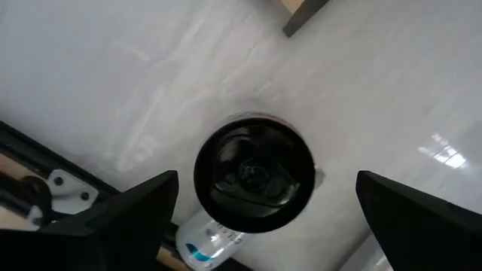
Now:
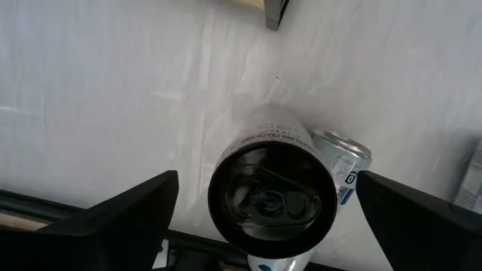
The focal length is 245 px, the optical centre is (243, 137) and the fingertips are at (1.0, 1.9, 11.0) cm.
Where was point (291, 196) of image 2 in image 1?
[275, 179]
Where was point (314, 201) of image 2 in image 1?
[291, 190]
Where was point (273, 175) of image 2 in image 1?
[268, 155]
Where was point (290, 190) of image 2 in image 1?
[275, 174]
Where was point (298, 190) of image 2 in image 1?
[282, 176]
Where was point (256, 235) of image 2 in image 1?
[223, 204]
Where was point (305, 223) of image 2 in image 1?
[274, 207]
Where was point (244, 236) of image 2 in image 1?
[212, 201]
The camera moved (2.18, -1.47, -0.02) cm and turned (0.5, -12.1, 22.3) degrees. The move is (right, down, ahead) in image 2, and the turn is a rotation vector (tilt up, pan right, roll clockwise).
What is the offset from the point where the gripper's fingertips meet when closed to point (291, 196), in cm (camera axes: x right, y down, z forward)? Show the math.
Same point in image 1: (275, 179)
Lens distortion: small
Without the rotation = (275, 179) rotated by (-0.5, 12.1, -22.3) degrees = (344, 157)
Disparity in x = 344 − 291 = 53 px
Pixels from centre = 344 − 243 = 101 px
Depth = (focal length × move right − pixels from centre × move ahead) / disparity = (245 × 2.18 − 101 × (-0.02)) / 53 = (534.1 − (-2.02)) / 53 = 536.12 / 53 = 10.1 cm
Right of the camera = (x − centre x) × depth / focal length = (291 − 243) × 10.1 / 245 = 2.0 cm
Down from the camera = (y − centre y) × depth / focal length = (196 − 137) × 10.1 / 245 = 2.4 cm
From the fingertips = (right, down, depth) − fingertips = (2.0, 2.4, 10.1) − (1.0, 1.9, 11.0) = (1.0, 0.5, -0.9) cm
Between the fingers? yes
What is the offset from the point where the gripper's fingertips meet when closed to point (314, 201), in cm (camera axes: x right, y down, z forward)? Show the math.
Same point in image 1: (291, 190)
Lens distortion: small
Without the rotation = (291, 190) rotated by (-0.5, 12.1, -22.3) degrees = (366, 162)
Disparity in x = 366 − 314 = 52 px
Pixels from centre = 366 − 243 = 123 px
Depth = (focal length × move right − pixels from centre × move ahead) / disparity = (245 × 2.18 − 123 × (-0.02)) / 52 = (534.1 − (-2.46)) / 52 = 536.56 / 52 = 10.3 cm
Right of the camera = (x − centre x) × depth / focal length = (314 − 243) × 10.3 / 245 = 3.0 cm
Down from the camera = (y − centre y) × depth / focal length = (201 − 137) × 10.3 / 245 = 2.7 cm
From the fingertips = (right, down, depth) − fingertips = (3.0, 2.7, 10.3) − (1.0, 1.9, 11.0) = (2.0, 0.8, -0.7) cm
Between the fingers? maybe
